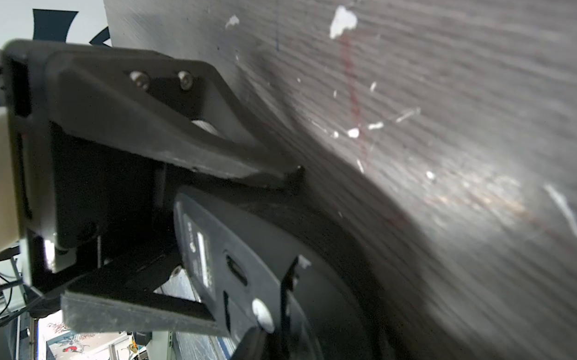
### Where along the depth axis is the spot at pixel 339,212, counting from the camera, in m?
0.102m

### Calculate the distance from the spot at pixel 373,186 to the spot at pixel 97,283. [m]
0.125m

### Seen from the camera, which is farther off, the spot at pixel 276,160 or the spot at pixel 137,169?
the spot at pixel 137,169

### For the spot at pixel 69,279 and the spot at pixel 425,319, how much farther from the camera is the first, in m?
0.075m

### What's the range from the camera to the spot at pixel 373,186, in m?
0.085m

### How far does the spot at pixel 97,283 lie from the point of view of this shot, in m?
0.145m

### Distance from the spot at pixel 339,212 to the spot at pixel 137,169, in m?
0.098m

